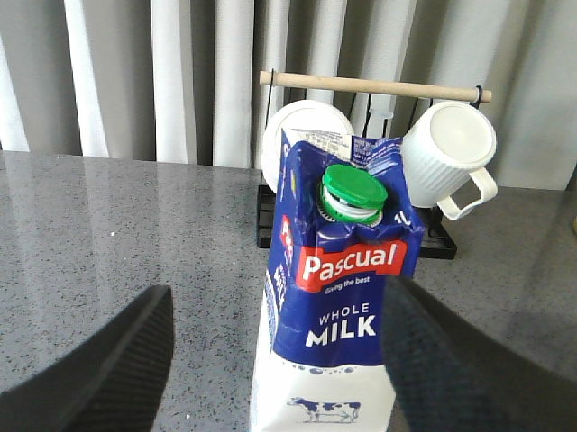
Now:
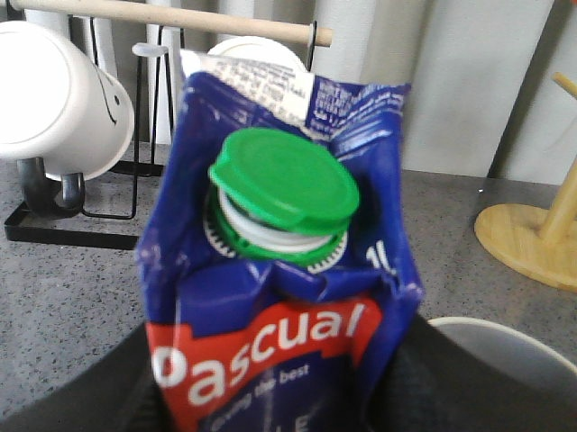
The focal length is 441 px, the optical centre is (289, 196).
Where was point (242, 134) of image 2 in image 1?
moved
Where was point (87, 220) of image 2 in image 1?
hidden
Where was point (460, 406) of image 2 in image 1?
on the gripper
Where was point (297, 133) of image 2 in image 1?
moved
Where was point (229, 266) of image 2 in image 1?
on the gripper
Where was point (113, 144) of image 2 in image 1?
hidden
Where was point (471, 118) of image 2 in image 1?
[554, 144]
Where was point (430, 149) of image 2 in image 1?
[520, 171]
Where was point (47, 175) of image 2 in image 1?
hidden
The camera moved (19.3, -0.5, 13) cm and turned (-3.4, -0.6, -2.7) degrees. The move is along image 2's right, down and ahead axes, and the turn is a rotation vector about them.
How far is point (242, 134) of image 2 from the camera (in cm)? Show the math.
Match in image 1: it moved, so can't triangulate
Depth ≈ 7.9 cm
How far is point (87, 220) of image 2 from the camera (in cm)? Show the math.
Match in image 1: hidden, so can't triangulate
Depth ≈ 37.7 cm
